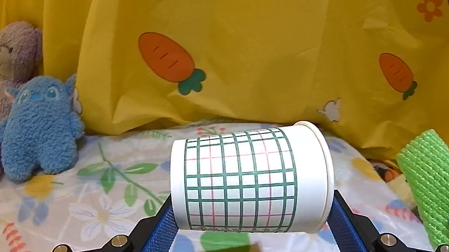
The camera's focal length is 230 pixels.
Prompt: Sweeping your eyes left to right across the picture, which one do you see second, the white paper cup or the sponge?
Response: the sponge

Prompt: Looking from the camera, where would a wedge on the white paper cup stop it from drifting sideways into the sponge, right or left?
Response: right

